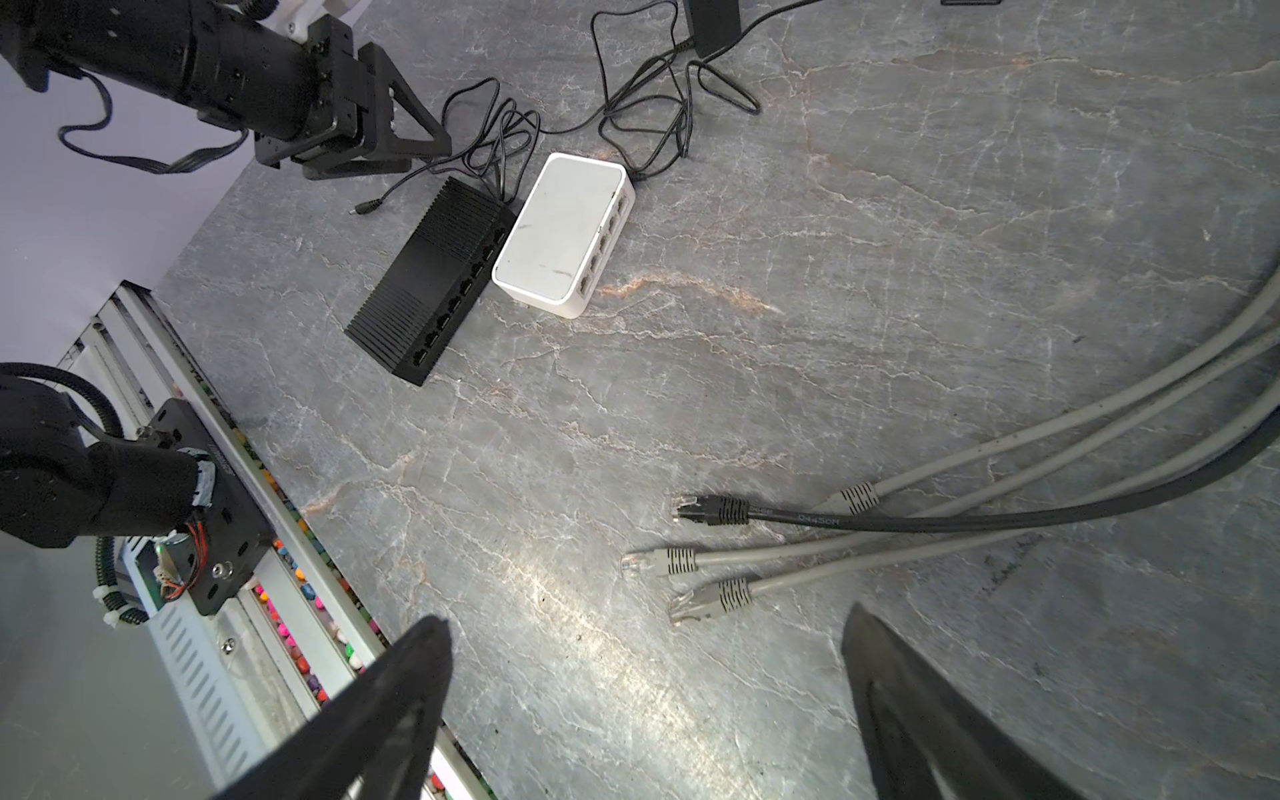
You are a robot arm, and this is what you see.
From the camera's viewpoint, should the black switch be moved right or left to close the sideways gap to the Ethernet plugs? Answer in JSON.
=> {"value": "right"}
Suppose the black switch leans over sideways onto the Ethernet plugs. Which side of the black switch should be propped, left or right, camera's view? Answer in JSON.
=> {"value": "right"}
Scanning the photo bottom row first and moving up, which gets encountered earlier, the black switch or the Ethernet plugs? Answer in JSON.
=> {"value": "the Ethernet plugs"}
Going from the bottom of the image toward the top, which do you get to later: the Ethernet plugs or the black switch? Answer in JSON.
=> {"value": "the black switch"}
